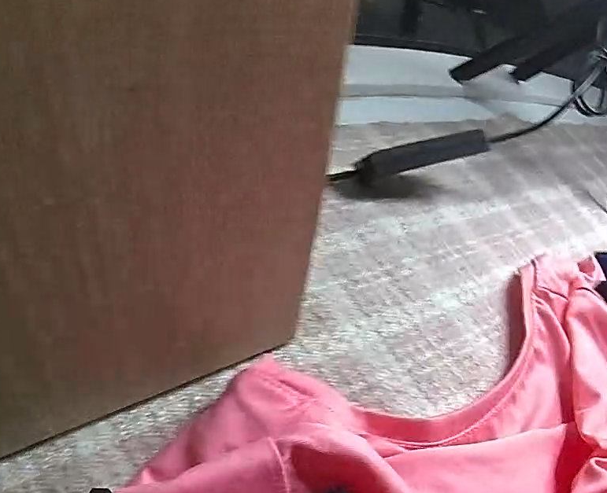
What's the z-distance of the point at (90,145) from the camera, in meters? Approximately 0.071 m
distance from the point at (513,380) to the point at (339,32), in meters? Approximately 0.137 m
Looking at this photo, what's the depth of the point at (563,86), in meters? Approximately 0.470 m
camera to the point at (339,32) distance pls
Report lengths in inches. Approximately 3.5 in
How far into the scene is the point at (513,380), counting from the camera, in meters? Approximately 0.166 m
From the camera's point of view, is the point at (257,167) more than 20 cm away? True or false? False
